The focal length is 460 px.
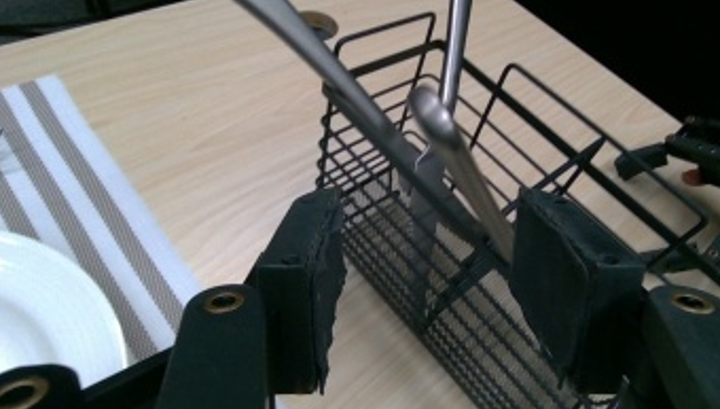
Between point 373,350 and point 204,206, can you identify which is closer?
point 373,350

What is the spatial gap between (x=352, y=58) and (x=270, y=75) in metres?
0.080

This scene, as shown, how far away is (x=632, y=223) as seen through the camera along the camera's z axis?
361mm

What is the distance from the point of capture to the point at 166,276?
0.287 meters

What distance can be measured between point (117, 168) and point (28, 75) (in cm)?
11.9

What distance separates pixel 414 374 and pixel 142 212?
20.1 centimetres

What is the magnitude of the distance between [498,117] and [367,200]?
0.161 m

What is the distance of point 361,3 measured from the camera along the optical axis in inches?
19.03

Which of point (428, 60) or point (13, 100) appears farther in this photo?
point (428, 60)

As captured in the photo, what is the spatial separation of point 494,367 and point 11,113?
14.74 inches

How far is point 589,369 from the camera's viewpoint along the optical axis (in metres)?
0.074

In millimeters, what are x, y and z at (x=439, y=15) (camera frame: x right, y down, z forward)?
(86, -203, 489)

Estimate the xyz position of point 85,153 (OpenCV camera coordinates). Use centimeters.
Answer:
(-18.9, -3.5, 33.1)

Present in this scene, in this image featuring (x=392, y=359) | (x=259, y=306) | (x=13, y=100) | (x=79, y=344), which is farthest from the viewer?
(x=13, y=100)

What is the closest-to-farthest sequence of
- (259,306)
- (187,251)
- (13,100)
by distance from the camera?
(259,306) → (187,251) → (13,100)

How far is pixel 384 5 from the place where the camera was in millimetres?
488

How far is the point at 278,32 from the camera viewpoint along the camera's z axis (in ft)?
0.627

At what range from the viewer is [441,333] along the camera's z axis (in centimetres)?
28.0

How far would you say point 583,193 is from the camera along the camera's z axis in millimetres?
372

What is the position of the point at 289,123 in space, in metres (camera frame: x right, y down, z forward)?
(-0.056, -0.064, 0.372)

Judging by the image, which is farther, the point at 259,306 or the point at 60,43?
the point at 60,43

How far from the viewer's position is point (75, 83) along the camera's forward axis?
14.45 inches

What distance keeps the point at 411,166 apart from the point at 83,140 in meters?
0.247
